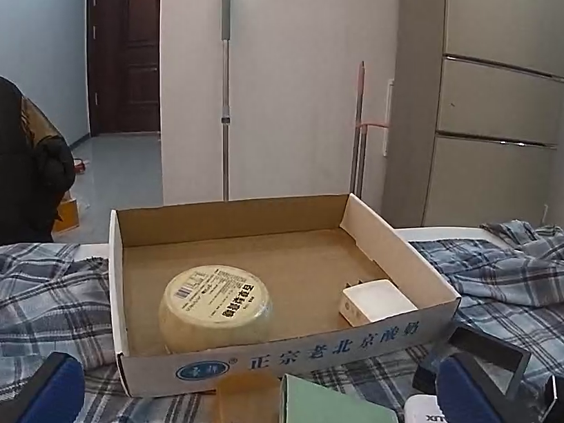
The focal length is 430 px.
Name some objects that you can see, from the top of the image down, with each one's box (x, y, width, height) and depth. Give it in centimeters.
- cardboard box tray: [110, 195, 348, 201]; 40.3 cm
- round packaged food container: [159, 265, 113, 88]; 24.6 cm
- small white box: [340, 279, 76, 48]; 30.2 cm

